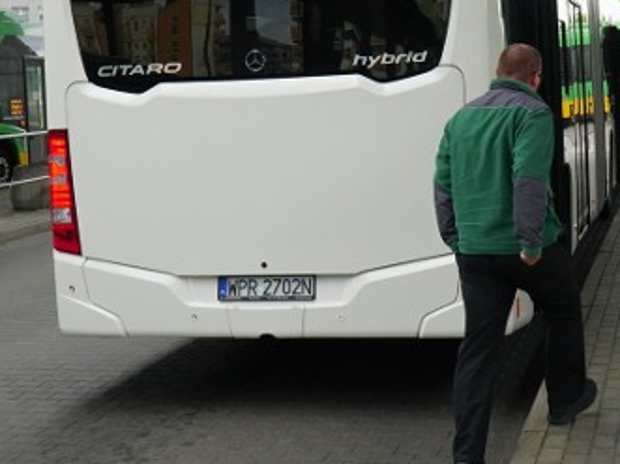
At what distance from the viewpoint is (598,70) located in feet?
44.4

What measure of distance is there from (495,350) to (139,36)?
2753mm

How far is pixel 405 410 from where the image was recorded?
21.6 ft

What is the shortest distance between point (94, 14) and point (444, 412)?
9.54ft

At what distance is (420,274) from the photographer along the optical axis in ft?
20.1

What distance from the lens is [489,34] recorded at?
6.02 metres

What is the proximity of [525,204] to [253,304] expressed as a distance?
2.02 m

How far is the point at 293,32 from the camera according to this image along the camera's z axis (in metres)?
6.24

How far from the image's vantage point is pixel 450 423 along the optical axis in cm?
628

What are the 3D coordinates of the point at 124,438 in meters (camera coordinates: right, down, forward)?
(-0.94, 1.05, 6.29)

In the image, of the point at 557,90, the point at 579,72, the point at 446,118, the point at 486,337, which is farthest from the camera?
the point at 579,72

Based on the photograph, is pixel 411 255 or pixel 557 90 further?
pixel 557 90

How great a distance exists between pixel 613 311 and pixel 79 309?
3.85m

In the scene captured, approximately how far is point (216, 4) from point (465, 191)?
2.08m

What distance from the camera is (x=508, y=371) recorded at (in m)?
7.47

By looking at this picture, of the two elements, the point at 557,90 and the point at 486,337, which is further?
the point at 557,90

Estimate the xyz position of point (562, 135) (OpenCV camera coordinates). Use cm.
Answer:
(176, -67, 807)

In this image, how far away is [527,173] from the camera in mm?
4794

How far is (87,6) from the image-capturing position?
6534 mm

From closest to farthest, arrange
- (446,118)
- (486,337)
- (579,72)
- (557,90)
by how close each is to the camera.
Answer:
(486,337) < (446,118) < (557,90) < (579,72)

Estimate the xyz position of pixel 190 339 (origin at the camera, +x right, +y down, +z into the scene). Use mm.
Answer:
(-867, 776, 8847)

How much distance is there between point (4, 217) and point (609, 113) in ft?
28.3

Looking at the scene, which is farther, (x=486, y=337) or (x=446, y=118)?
(x=446, y=118)
